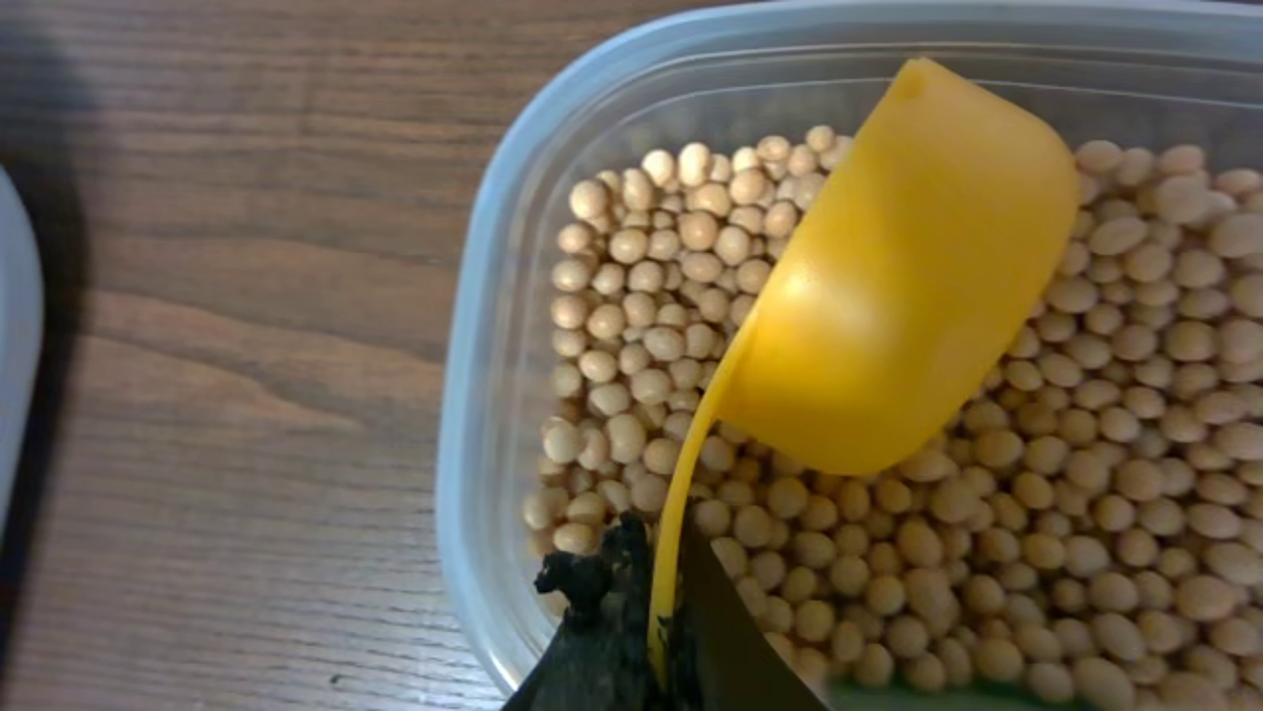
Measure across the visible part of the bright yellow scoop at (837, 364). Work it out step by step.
True span: about 3.2 cm
Endpoints: (752, 310), (939, 428)
Span in the image = sqrt((939 - 752)^2 + (428 - 310)^2) = 221 px
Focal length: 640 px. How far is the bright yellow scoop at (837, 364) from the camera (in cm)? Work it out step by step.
Depth = focal length * true span / span in the image = 640 * 3.2 / 221 = 9.3 cm
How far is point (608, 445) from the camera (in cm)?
10.9
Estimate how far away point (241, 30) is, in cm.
19.4
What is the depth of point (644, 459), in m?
0.11
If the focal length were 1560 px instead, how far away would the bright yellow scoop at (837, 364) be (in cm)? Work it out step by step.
Depth = focal length * true span / span in the image = 1560 * 3.2 / 221 = 22.6 cm
